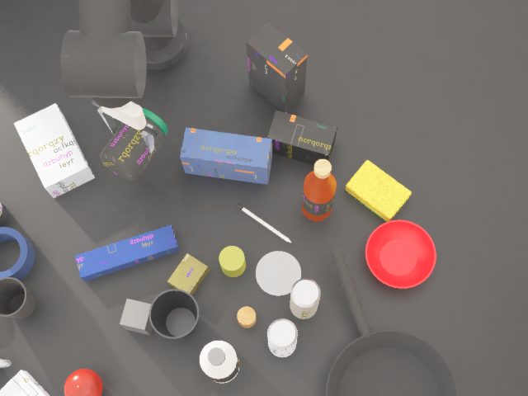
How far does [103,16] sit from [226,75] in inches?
20.60

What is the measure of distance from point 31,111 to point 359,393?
0.883 meters

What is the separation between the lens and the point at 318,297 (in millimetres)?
1383

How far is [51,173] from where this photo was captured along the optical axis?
1.537 m

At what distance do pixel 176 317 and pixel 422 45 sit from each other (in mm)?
774

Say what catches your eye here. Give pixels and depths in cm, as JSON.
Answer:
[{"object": "box", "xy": [227, 155], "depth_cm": 150.7}, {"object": "jar", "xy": [132, 148], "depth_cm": 142.5}]

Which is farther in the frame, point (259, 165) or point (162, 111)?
point (162, 111)

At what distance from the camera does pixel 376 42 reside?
168.5cm

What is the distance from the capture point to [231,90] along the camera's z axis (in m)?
1.657

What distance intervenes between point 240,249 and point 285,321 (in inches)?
7.34

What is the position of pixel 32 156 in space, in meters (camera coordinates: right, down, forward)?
(-0.458, -0.082, 1.549)

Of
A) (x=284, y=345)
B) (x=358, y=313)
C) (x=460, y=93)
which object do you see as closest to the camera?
(x=284, y=345)

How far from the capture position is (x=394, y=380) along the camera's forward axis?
1461mm

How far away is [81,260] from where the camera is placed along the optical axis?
1513 mm

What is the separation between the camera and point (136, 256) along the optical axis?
59.60 inches

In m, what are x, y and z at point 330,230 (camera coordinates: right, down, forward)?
(0.132, 0.065, 1.558)

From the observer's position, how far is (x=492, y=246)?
60.68 inches

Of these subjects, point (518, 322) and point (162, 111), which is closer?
point (518, 322)
